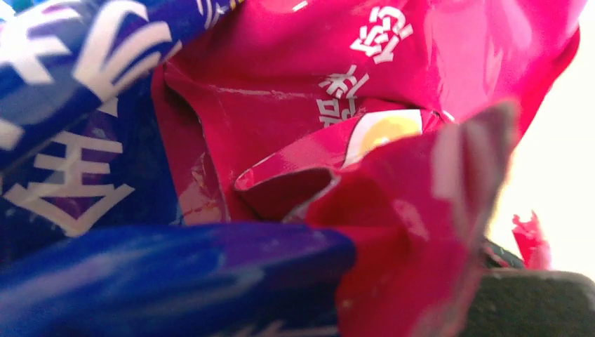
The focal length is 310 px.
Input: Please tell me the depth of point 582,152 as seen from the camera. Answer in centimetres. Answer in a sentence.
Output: The camera sees point 582,152 at a depth of 22.5 cm.
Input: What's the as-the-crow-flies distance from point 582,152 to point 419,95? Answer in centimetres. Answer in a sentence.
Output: In the real scene, point 582,152 and point 419,95 are separated by 15.1 cm, point to point.
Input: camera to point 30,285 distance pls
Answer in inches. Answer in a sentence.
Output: The depth of point 30,285 is 1.3 in.
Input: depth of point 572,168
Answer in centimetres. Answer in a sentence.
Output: From where the picture was taken, point 572,168 is about 23.7 cm away.
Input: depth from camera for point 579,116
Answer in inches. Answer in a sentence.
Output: Relative to the camera, point 579,116 sits at a depth of 8.1 in.
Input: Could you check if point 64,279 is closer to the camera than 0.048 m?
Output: Yep
